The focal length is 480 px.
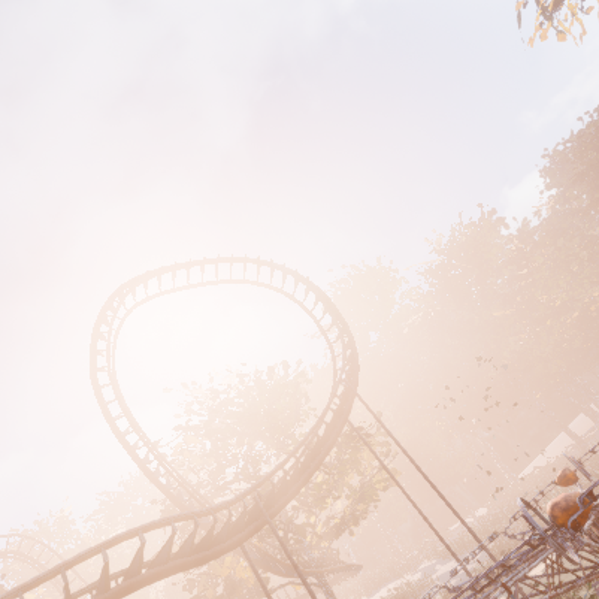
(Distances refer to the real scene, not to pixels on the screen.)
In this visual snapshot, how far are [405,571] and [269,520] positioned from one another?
4364 cm

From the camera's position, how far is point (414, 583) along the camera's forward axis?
157ft

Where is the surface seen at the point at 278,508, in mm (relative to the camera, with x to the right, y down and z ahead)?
(-849, 7939, 18571)

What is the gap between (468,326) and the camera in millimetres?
64733

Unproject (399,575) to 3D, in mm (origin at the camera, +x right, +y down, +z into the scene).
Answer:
(10607, 29678, 53576)

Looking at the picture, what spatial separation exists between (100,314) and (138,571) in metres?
14.6

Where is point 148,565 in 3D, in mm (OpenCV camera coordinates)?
(-4771, 8322, 15158)

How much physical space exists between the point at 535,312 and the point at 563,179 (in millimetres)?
21382

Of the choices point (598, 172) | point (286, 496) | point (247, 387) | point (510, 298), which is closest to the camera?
point (286, 496)

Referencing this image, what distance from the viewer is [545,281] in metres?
68.6

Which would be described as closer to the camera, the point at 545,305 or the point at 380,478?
the point at 380,478

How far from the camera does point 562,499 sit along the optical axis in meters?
7.08

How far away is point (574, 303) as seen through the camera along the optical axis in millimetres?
70165

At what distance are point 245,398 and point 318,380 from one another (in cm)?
3663

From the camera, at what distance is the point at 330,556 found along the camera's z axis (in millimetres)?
36558

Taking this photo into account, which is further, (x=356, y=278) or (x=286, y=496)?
(x=356, y=278)

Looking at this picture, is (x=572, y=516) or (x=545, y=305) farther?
(x=545, y=305)

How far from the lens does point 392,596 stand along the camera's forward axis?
148 ft

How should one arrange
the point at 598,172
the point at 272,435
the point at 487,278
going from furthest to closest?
the point at 487,278
the point at 598,172
the point at 272,435

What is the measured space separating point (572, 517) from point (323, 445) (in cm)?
1653

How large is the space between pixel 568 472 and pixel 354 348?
13089 mm

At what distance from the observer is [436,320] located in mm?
74767

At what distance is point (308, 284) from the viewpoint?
2677 centimetres
